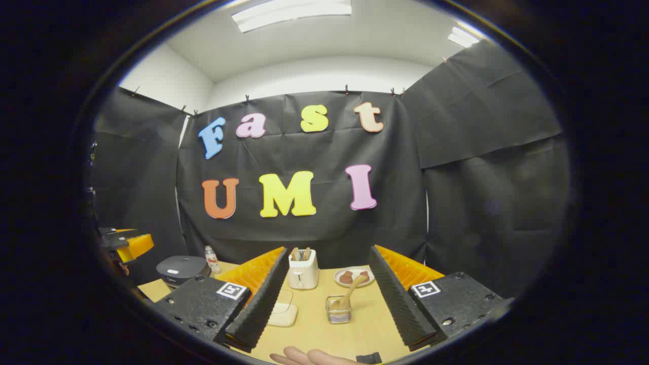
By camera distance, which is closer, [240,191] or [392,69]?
[240,191]

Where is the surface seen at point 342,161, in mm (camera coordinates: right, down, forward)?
(110, -181, 1055)

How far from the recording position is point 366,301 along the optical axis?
471 millimetres

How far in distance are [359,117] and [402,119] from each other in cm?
36.0

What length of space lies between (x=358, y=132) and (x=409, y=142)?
39.5 centimetres

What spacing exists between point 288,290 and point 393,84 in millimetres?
2299

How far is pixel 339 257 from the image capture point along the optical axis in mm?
945

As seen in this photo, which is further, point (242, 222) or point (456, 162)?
point (242, 222)

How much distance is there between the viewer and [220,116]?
1073mm

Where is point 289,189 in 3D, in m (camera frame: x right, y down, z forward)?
(-0.230, 0.030, 1.017)

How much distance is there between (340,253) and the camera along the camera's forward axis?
0.948 metres

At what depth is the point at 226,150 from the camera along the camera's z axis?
102.7 cm

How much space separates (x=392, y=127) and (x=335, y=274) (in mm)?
1160

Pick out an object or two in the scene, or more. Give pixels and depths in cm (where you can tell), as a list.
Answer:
- clear chopstick holder (338, 314)
- white toaster (303, 271): 60.7 cm
- small bottle (212, 259): 63.5 cm
- wooden spoon (359, 279): 43.3 cm

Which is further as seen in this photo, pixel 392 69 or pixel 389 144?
pixel 392 69

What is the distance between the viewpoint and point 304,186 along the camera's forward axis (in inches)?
40.37

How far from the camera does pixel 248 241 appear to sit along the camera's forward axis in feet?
3.047

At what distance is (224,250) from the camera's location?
2.931 feet
